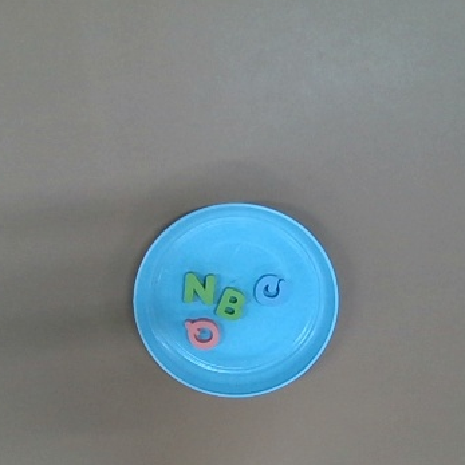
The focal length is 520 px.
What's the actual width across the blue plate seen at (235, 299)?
About 19.7 centimetres.
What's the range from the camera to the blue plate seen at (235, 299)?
About 52.1 centimetres.
